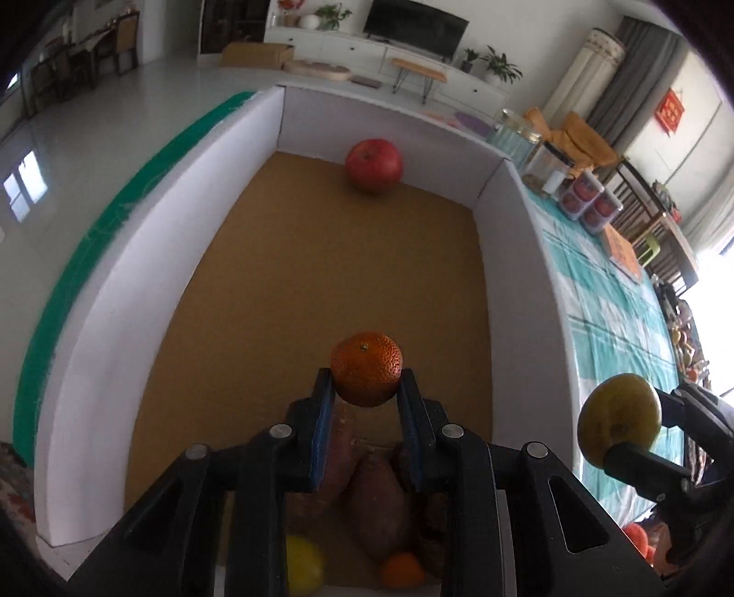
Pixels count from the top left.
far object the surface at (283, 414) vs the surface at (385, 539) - the surface at (283, 414)
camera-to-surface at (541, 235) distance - 22.3 centimeters
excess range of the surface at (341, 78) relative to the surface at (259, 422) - 164.1 centimeters
